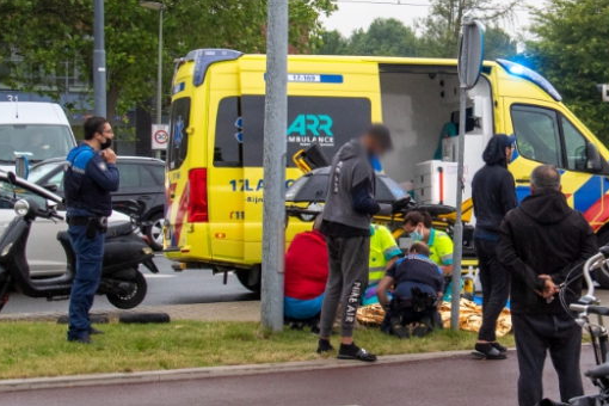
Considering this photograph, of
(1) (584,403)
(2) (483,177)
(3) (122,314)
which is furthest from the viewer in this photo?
(3) (122,314)

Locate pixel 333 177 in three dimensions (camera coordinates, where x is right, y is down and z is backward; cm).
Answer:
(24, -21, -1125)

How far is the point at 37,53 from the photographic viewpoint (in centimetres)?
4011

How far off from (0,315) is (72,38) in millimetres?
26439

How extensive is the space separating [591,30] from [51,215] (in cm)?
3444

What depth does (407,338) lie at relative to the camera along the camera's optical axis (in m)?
12.2

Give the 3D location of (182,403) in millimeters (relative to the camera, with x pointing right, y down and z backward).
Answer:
(-841, 1380, -9581)

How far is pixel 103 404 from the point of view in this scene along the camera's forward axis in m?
9.52

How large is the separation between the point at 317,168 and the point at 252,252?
1203mm

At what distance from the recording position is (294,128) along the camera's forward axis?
51.6 ft

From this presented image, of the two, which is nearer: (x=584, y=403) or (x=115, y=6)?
(x=584, y=403)

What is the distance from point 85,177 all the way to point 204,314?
10.3 ft

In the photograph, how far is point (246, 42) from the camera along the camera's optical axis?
42.4 m

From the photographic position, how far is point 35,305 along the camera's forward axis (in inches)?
644

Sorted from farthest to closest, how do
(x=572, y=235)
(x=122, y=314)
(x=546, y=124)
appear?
(x=546, y=124), (x=122, y=314), (x=572, y=235)

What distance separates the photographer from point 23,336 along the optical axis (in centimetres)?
1218

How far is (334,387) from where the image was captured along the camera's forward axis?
1016 cm

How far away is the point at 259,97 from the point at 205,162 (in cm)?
94

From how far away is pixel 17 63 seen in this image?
4373 cm

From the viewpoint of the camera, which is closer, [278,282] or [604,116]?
[278,282]

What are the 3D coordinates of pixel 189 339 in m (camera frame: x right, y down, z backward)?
(-0.99, 1.19, -12.04)

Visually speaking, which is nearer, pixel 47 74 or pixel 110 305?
pixel 110 305

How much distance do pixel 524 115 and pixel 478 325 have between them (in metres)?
4.82
